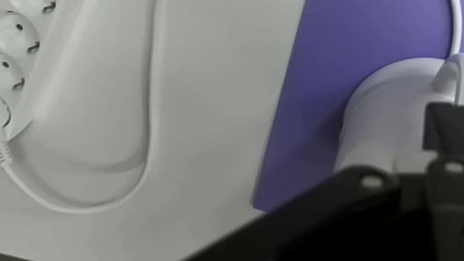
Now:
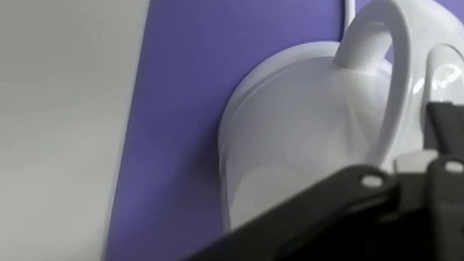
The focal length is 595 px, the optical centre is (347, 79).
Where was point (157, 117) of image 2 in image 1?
[300, 97]
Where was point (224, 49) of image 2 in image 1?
[353, 55]
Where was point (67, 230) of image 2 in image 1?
[233, 163]
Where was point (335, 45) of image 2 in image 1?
[441, 63]
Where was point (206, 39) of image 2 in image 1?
[340, 46]
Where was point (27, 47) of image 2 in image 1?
[215, 37]
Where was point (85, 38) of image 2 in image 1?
[254, 35]
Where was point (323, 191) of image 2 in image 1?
on the gripper
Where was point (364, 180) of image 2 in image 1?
on the gripper
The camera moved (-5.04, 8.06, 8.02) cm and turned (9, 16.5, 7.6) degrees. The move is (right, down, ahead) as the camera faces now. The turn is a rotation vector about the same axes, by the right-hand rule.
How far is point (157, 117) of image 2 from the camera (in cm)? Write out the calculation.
In image 1: (300, 97)
Lens distortion: small
Without the rotation = (300, 97) rotated by (-9, -16.5, -7.6) degrees = (126, 215)
Disparity in y = 215 − 117 = 98 px
Pixels from centre = 215 − 79 = 136 px
Depth = (focal length × move down − pixels from centre × move ahead) / disparity = (595 × 8.06 − 136 × 8.02) / 98 = (4795.7 − 1090.72) / 98 = 3704.98 / 98 = 37.8 cm
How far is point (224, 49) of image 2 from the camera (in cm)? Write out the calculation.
In image 1: (353, 55)
Lens distortion: small
Without the rotation = (353, 55) rotated by (-9, -16.5, -7.6) degrees = (180, 161)
Disparity in y = 161 − 49 = 112 px
Pixels from centre = 161 − 79 = 82 px
Depth = (focal length × move down − pixels from centre × move ahead) / disparity = (595 × 8.06 − 82 × 8.02) / 112 = (4795.7 − 657.64) / 112 = 4138.06 / 112 = 36.9 cm
